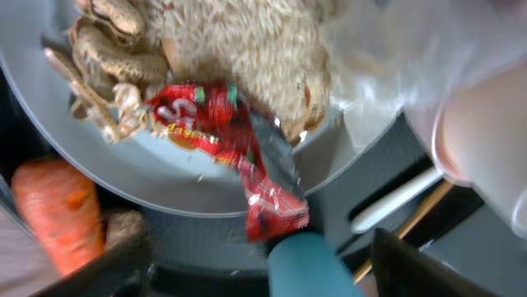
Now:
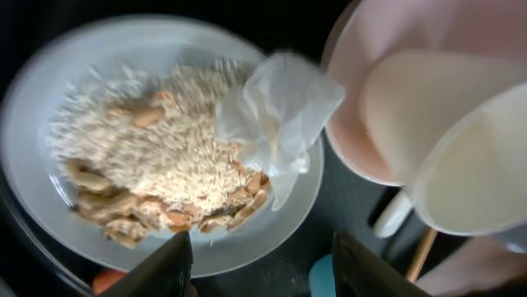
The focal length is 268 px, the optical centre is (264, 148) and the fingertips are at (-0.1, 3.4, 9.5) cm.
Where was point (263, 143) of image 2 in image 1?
[388, 68]
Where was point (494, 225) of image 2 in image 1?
out of view
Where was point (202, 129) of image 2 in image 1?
[300, 27]
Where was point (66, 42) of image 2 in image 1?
out of view
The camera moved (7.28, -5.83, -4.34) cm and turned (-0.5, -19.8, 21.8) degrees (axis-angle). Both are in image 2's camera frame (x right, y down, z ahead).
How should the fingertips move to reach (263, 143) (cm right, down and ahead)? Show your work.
Match in image 1: (388, 68)
Lens distortion: small
Corrected for the turn = (388, 68) rotated by (0.5, 19.8, -21.8) degrees = (471, -24)
Parallax in x = 471 - 263 = 208 px
Pixels from centre = 471 - 264 = 207 px
Depth = (focal length * move right - pixels from centre * move ahead) / parallax = (268 * 7.28 - 207 * (-4.34)) / 208 = (1951.04 - (-898.38)) / 208 = 2849.42 / 208 = 13.7 cm
Right of the camera = (x - centre x) * depth / focal length = (263 - 264) * 13.7 / 268 = -0.1 cm
Down from the camera = (y - centre y) * depth / focal length = (143 - 148) * 13.7 / 268 = -0.3 cm
Offset = (right, down, depth) - fingertips = (-0.1, -0.3, 13.7) - (-0.1, 3.4, 9.5) = (0.0, -3.7, 4.2) cm
Would the fingertips close on that exact spot? no
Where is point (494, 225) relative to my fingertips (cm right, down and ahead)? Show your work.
Match in image 1: out of view, so can't triangulate
Estimated depth: about 12.3 cm
Right of the camera: about 10.7 cm
Down from the camera: about 3.6 cm
Offset = (right, down, depth) - fingertips = (10.7, 3.6, 12.3) - (-0.1, 3.4, 9.5) = (10.8, 0.2, 2.8) cm
Would the fingertips close on that exact spot? no
